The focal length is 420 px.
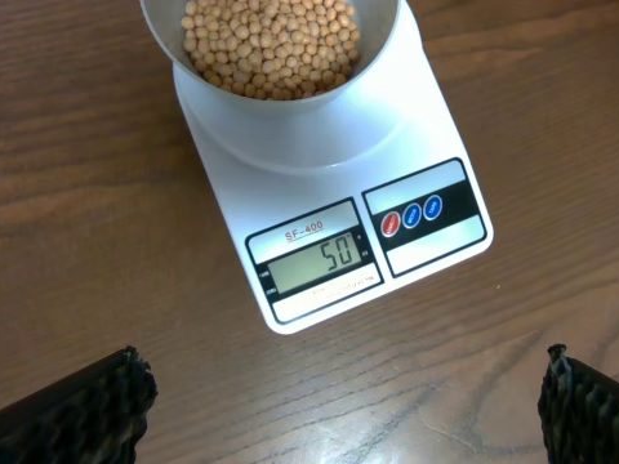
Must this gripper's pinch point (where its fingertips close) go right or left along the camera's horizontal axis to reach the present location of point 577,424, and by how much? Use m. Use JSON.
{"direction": "right", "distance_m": 0.046}

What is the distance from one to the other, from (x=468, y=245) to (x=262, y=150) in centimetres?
13.8

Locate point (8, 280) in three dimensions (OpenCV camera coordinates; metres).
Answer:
(-0.172, 0.028, 0.256)

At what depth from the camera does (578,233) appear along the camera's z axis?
27.5 centimetres

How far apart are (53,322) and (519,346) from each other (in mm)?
287

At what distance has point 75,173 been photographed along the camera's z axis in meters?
0.265

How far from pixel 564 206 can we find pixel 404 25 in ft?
0.540

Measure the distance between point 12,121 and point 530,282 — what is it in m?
0.341

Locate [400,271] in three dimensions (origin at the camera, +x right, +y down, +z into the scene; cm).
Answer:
(5.6, 2.4, 25.1)

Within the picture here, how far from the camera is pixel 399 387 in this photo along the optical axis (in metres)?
0.259

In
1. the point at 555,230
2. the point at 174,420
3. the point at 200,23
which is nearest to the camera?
the point at 200,23

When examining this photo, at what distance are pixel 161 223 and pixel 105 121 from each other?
7.2 centimetres

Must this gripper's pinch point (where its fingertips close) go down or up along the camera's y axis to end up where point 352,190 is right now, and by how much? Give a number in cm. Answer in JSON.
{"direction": "up", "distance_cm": 5.9}

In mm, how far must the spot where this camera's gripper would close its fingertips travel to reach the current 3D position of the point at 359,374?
174

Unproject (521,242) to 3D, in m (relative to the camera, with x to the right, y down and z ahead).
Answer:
(0.145, 0.007, 0.272)

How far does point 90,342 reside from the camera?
0.835 ft

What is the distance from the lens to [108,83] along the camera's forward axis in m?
0.272

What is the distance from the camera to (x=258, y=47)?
22.1cm

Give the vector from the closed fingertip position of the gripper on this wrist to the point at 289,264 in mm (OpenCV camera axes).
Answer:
(-20, -15, 150)

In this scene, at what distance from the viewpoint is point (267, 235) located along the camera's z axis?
24.4 centimetres

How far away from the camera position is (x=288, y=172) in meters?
0.235

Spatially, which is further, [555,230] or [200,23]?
[555,230]

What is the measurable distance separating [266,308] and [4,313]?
14.9cm

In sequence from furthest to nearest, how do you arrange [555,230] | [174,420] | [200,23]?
[555,230] > [174,420] > [200,23]

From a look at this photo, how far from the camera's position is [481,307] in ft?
0.874

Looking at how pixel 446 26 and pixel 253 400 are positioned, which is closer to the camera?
pixel 253 400
